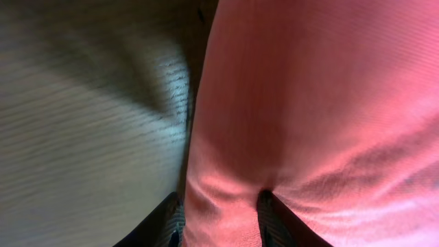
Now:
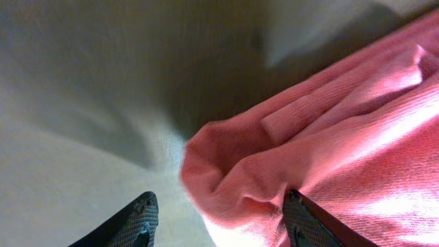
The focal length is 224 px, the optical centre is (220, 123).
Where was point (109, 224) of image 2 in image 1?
on the gripper
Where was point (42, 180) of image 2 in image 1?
out of view
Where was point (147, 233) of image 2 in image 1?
on the gripper
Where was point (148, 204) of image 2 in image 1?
on the gripper
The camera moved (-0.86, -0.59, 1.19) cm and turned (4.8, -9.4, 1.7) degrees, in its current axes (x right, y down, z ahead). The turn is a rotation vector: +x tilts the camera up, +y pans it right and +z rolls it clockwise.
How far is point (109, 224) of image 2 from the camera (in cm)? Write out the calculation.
In image 1: it moves with the camera, so can't triangulate
Depth ≈ 6.4 cm
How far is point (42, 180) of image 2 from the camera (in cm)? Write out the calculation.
In image 1: out of view, so can't triangulate
Depth ≈ 11.0 cm
